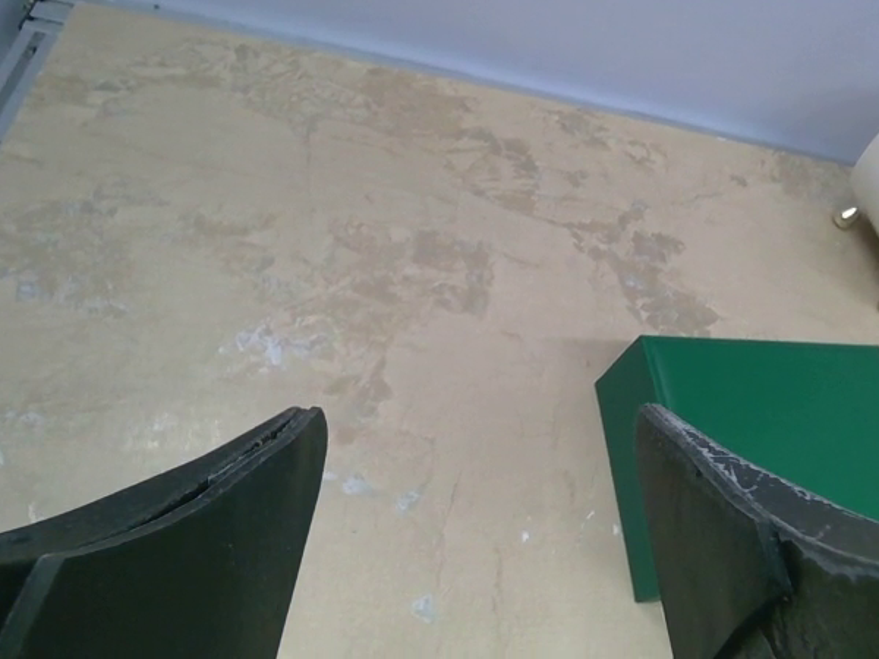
Tell me how far the end effector's fingertips are from the green box at <796, 403>. I need it in inches.
15.2
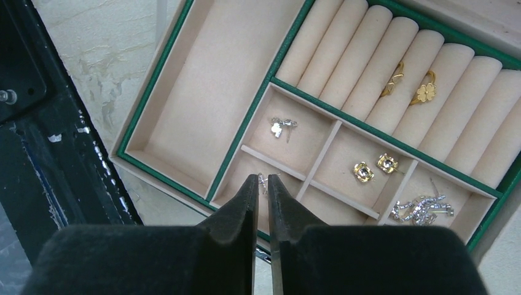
Tell me how far the end effector's fingertips are from the jewelry at <397, 77>. I need it in inches.
3.7
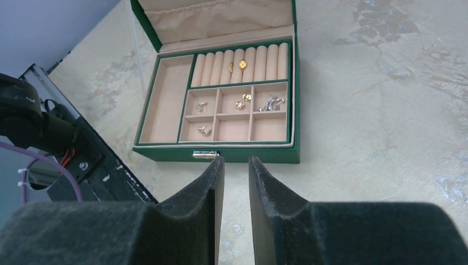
Tell me how far the end effector's fingertips are from the green box at <250, 132>. I need it in inches.
6.0
